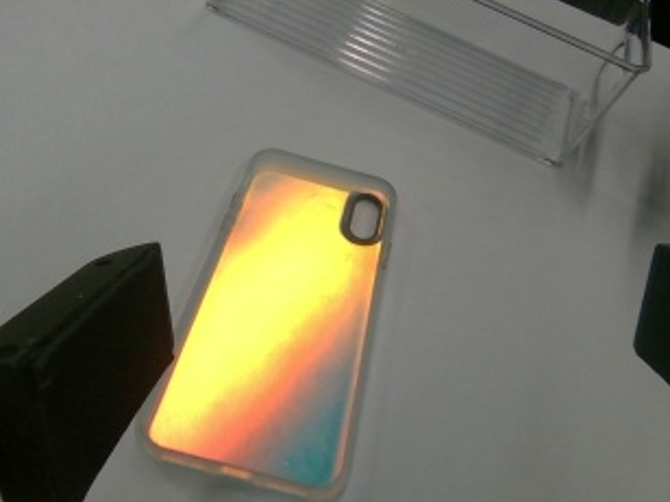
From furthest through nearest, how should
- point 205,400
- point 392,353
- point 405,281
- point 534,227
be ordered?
point 534,227, point 405,281, point 392,353, point 205,400

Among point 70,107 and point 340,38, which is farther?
point 340,38

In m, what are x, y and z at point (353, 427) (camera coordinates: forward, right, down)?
(0.177, 0.007, 0.066)

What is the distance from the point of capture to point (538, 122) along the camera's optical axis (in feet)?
1.00

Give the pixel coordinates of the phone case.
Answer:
[275, 322]

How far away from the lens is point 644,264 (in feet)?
0.83

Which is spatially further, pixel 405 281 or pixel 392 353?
pixel 405 281

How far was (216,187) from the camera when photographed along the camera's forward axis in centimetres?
22.8

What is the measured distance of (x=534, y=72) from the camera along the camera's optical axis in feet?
1.10

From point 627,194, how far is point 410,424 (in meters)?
0.21

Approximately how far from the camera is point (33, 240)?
19.5 cm

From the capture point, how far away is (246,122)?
10.04 inches

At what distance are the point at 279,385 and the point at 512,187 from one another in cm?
17.4

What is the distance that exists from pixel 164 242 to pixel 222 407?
77 mm

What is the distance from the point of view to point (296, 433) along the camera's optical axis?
17.3cm

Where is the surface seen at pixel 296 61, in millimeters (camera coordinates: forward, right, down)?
(291, -23, -116)

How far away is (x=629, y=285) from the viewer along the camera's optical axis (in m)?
0.24

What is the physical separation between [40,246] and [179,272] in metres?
0.06

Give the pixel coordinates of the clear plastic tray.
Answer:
(457, 66)
